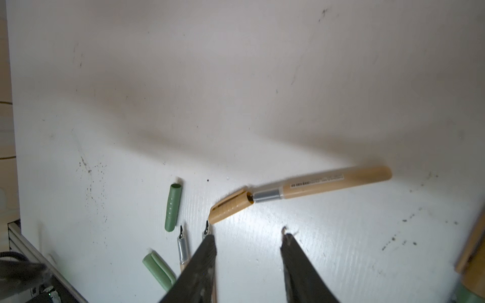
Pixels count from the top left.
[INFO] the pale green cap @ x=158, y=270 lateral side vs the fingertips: left
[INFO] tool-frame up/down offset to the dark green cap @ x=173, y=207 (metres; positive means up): -0.068
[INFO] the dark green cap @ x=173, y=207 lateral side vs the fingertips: left
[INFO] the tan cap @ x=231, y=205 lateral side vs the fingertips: left
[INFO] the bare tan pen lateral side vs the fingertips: left
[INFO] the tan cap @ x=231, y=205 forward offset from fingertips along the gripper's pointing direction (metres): 0.069
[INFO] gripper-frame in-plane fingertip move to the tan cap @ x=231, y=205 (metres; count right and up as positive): (-0.016, -0.042)
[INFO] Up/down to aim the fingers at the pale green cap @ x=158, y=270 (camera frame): down
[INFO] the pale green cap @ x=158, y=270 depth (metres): 0.231
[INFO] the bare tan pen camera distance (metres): 0.210
